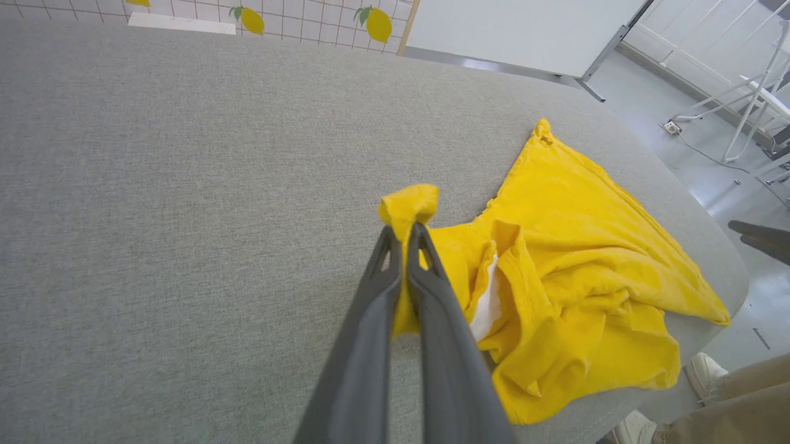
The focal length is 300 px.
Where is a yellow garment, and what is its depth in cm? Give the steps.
Position in the image: (594, 270)
Endpoints: (479, 216), (651, 388)
Span in pixels = √((651 - 479)² + (388 - 216)²) = 243 px
Real span ≈ 19.8 cm
Distance from the camera = focal length × real span / span in pixels = 300 × 19.8 / 243 = 24.4 cm
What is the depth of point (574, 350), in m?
0.200
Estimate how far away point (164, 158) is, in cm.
20.9
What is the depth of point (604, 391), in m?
0.222
